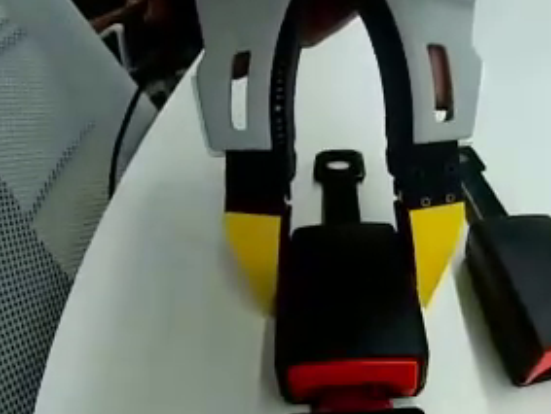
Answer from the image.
the spot at pixel x=244, y=144-the spot at pixel x=45, y=109 closer to camera: the spot at pixel x=244, y=144
the spot at pixel x=361, y=70-the spot at pixel x=413, y=331 closer to camera: the spot at pixel x=413, y=331
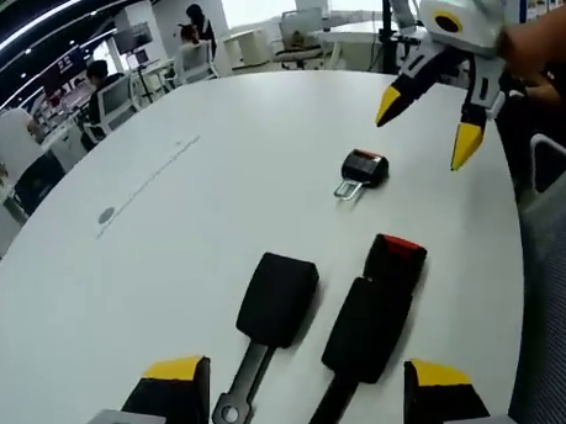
the spot at pixel x=319, y=215-the spot at pixel x=361, y=398 closer to camera: the spot at pixel x=361, y=398
the spot at pixel x=232, y=31-the spot at pixel x=197, y=147 closer to camera: the spot at pixel x=197, y=147
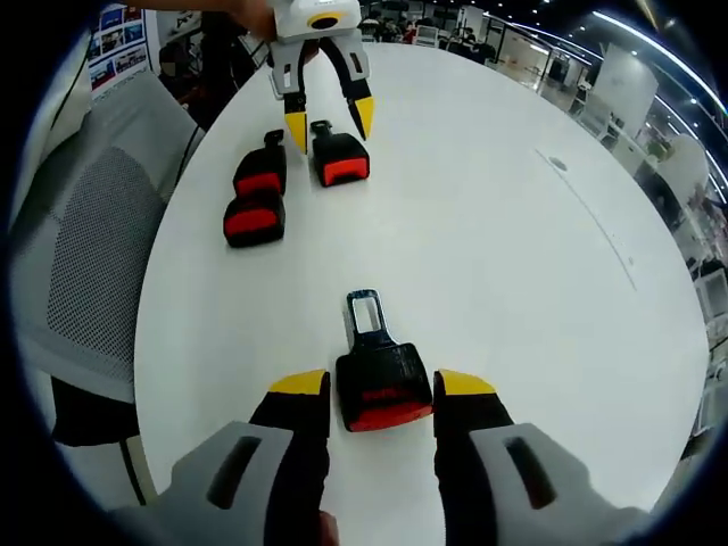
the spot at pixel x=352, y=209-the spot at pixel x=308, y=308 closer to camera: the spot at pixel x=308, y=308
the spot at pixel x=447, y=93-the spot at pixel x=281, y=115 closer to camera: the spot at pixel x=281, y=115
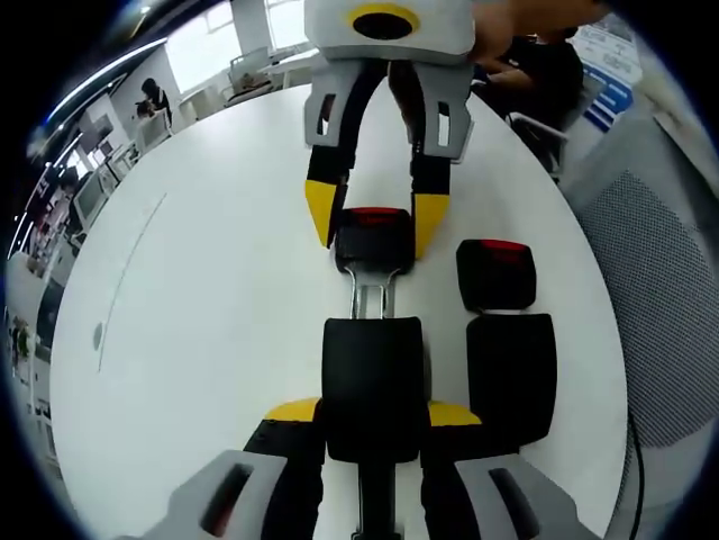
the spot at pixel x=218, y=416-the spot at pixel x=238, y=281 closer to camera: the spot at pixel x=218, y=416
the spot at pixel x=493, y=196-the spot at pixel x=310, y=286 closer to camera: the spot at pixel x=310, y=286
